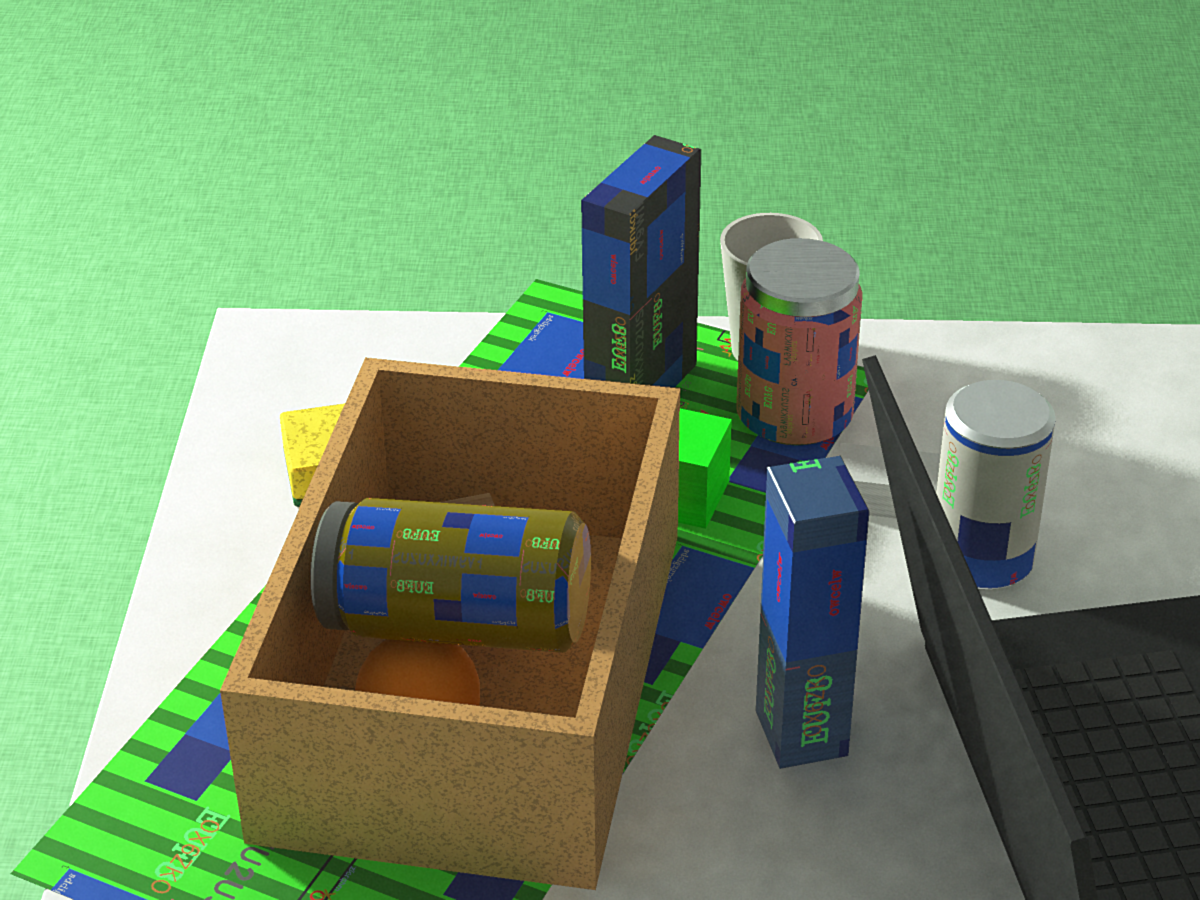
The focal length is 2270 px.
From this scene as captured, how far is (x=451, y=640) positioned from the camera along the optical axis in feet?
4.124

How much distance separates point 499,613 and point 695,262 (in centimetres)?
40.8

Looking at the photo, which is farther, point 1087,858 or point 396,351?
point 396,351

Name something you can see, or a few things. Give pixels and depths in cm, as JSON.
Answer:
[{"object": "box", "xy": [643, 267], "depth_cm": 148.6}, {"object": "can", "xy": [996, 477], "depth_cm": 136.8}]

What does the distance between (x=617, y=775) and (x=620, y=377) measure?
0.336 metres

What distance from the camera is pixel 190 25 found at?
3.363 meters

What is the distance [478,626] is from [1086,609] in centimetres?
39.8

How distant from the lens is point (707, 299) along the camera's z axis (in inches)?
110.22

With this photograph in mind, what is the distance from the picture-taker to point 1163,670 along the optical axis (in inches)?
53.29

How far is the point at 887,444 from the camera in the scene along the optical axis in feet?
4.100

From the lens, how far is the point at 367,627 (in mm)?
1258

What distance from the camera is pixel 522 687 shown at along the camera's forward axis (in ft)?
4.464

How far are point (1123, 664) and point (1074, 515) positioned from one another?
0.154 meters

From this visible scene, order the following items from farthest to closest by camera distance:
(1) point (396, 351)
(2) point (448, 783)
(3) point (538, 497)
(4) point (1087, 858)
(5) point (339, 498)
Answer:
1. (1) point (396, 351)
2. (3) point (538, 497)
3. (5) point (339, 498)
4. (2) point (448, 783)
5. (4) point (1087, 858)

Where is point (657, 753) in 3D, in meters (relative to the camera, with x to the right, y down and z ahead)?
(0.034, 0.177, 1.322)

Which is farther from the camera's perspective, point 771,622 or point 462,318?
point 462,318

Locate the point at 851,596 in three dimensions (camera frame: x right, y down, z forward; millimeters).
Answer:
(137, 80, 1238)

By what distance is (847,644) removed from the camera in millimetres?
1260
